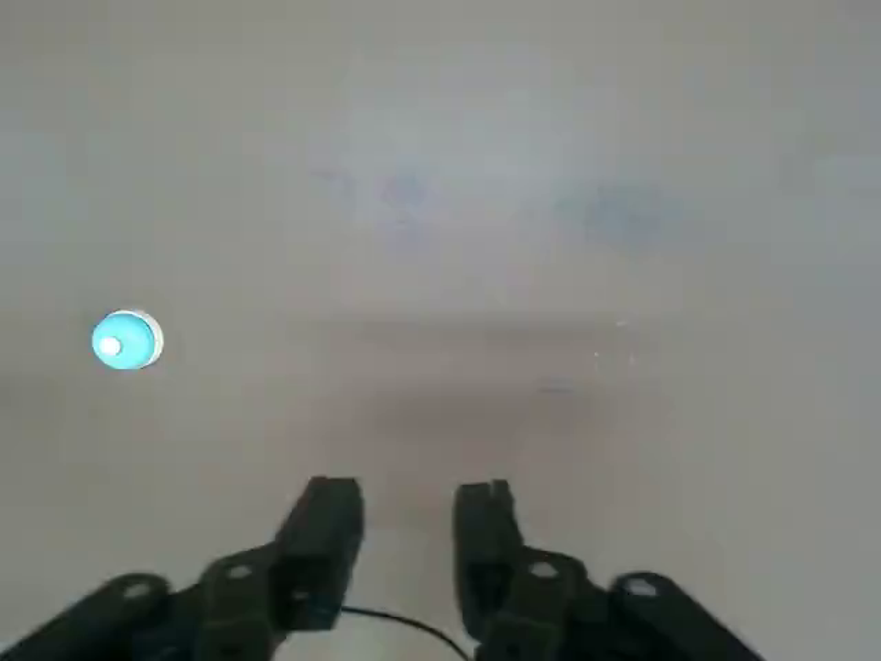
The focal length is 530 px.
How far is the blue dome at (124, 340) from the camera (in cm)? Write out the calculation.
Actual size ≈ 6.0 cm
Edge pixels: (124, 311), (124, 369)
Size in the image = 369 - 311 = 58 px
Distance from the camera = focal length * actual size / size in the image = 530 * 6.0 / 58 = 54.8 cm
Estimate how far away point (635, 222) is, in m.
0.535
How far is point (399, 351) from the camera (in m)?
0.564
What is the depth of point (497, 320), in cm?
55.6
